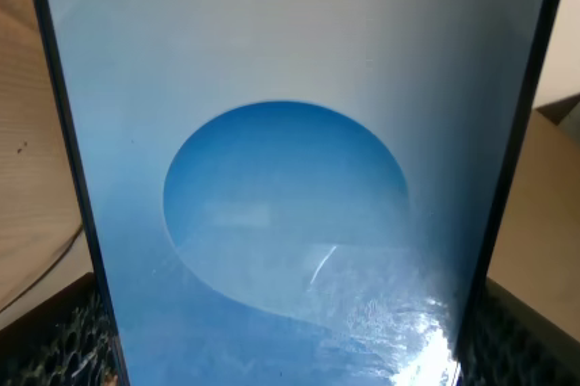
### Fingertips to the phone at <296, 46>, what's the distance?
Approximately 5.6 centimetres.

